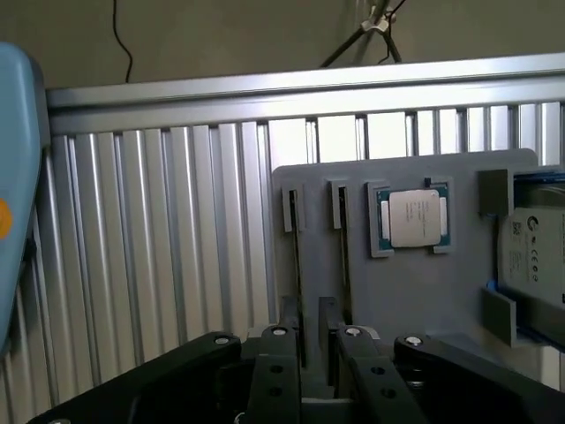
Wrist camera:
### Please tell me the depth of the grey holder at <415, 300> as seen from the camera. Use centimetres.
27.8 cm.

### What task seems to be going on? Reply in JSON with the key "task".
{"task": "handling computer parts on a grey fixture"}

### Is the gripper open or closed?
The gripper is slightly open, with a gap between its fingers.

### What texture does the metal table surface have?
Parallel ridges and grooves

